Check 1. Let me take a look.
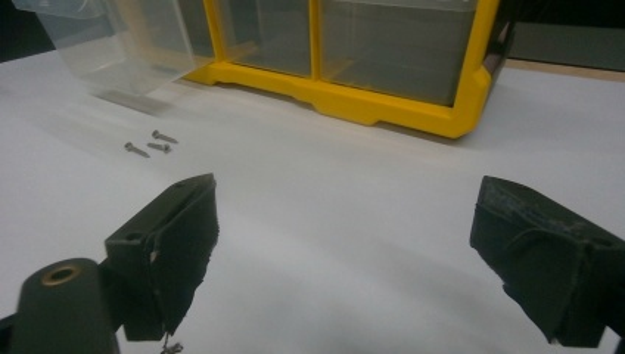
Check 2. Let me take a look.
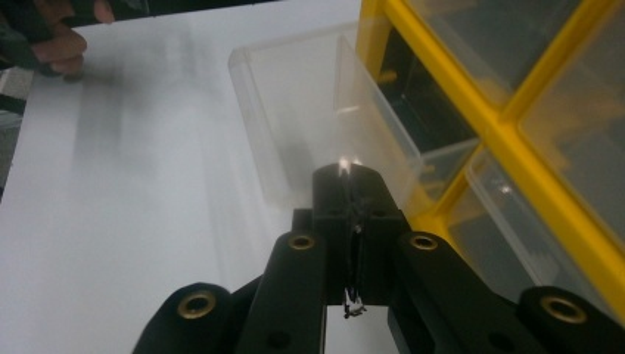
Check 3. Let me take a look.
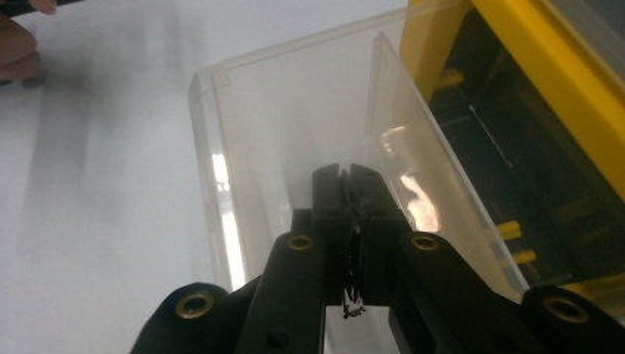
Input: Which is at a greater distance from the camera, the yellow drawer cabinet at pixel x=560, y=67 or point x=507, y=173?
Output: point x=507, y=173
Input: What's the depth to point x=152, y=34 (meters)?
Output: 0.281
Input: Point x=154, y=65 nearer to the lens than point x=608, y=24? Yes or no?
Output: No.
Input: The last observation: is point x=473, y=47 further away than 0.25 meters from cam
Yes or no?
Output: No.
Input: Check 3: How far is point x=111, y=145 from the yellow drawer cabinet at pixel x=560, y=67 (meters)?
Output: 0.260
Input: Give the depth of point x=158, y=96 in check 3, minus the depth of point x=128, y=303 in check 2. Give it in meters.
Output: 0.033
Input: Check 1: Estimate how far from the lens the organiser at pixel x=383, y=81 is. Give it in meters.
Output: 0.253
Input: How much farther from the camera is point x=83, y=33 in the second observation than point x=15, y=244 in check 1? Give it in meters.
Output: 0.192
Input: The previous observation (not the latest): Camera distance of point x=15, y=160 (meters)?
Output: 0.278
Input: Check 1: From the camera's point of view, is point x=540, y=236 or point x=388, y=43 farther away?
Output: point x=388, y=43
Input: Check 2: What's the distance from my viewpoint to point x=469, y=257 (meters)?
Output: 0.204
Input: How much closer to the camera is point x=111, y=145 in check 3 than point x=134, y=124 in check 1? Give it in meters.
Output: 0.061
